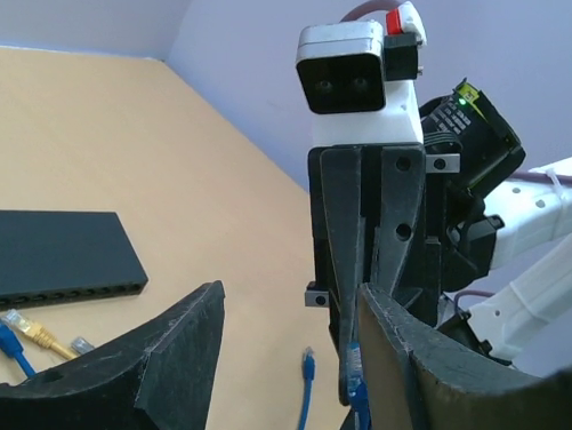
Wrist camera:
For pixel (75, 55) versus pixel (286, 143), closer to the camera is pixel (75, 55).
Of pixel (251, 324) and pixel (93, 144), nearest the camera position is pixel (251, 324).
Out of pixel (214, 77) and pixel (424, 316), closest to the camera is pixel (424, 316).
